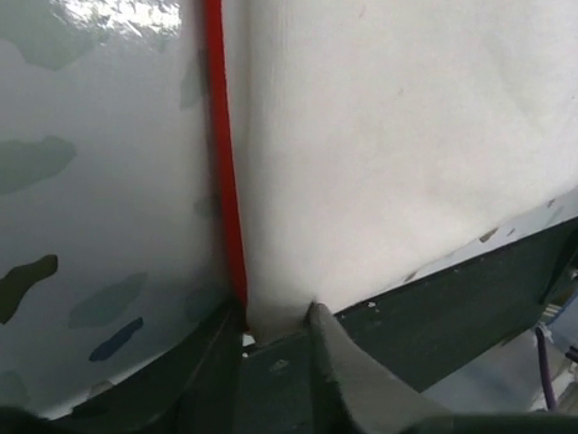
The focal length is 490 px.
The spot at pixel (27, 330) to the spot at pixel (91, 219), how far?
a. 3.0 centimetres
b. 13.2 centimetres
c. 8.1 centimetres
d. 4.9 centimetres
Answer:
a. 3.0 centimetres
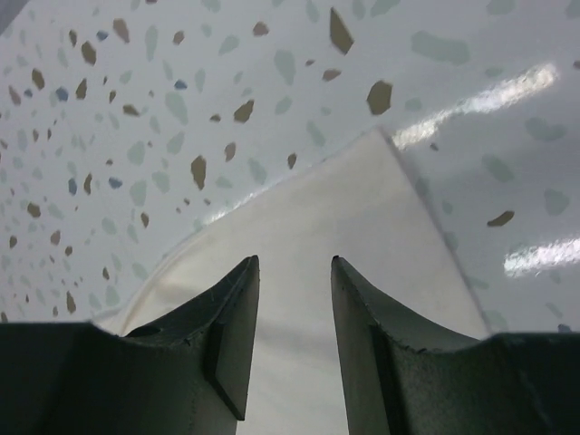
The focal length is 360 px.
The spot at pixel (374, 295) to the spot at pixel (163, 198), how far?
a. 11.6 centimetres
b. 23.2 centimetres
c. 46.3 centimetres
Answer:
b. 23.2 centimetres
